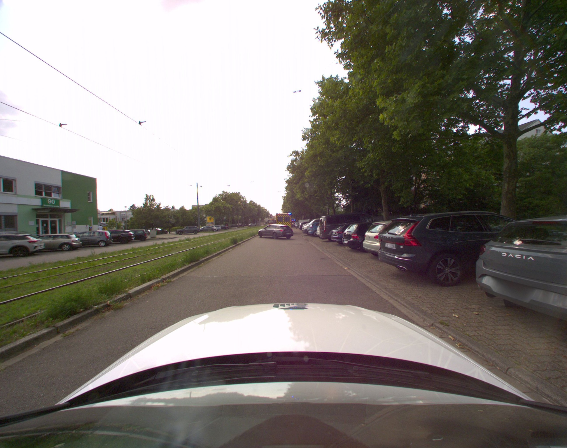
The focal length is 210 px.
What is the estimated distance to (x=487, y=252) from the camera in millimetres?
3361

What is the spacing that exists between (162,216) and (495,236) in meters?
47.9

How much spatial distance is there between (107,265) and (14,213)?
26.8 metres

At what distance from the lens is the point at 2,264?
36.8 ft

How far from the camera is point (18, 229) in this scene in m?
23.4

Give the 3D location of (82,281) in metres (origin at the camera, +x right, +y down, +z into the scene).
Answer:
(-5.83, 1.64, 6.03)

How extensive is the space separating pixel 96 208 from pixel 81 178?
474cm

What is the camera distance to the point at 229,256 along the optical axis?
9.68 m

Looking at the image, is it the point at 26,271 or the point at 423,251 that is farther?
the point at 26,271

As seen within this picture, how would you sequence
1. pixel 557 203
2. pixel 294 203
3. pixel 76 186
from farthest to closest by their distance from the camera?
1. pixel 294 203
2. pixel 76 186
3. pixel 557 203

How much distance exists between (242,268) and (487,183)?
1906 centimetres

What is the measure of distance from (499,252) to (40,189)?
44.9 meters

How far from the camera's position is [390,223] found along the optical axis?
236 inches

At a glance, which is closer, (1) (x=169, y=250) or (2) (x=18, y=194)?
(1) (x=169, y=250)

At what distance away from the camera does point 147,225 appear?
131 ft

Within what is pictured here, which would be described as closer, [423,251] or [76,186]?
[423,251]

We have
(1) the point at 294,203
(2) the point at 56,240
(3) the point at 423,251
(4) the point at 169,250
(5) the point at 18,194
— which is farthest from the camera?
(1) the point at 294,203

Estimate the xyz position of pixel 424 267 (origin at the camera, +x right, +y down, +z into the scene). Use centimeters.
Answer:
(308, 99, 478)

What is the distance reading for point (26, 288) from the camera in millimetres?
5471

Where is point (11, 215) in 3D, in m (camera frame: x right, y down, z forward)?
(-29.64, -0.79, 22.79)

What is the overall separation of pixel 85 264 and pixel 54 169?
1155 inches

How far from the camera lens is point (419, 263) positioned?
4.82m

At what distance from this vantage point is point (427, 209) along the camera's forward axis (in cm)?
2441
